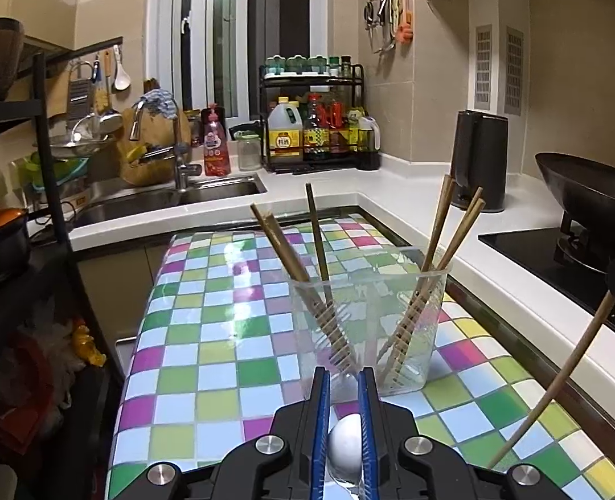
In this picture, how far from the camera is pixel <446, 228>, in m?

about 0.679 meters

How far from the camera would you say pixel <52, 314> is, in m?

about 0.819 meters

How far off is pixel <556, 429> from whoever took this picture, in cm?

about 26.5 centimeters

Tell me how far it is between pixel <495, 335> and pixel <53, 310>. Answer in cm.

about 110.6 centimeters

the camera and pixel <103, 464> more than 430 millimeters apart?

yep

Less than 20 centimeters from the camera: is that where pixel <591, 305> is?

nope

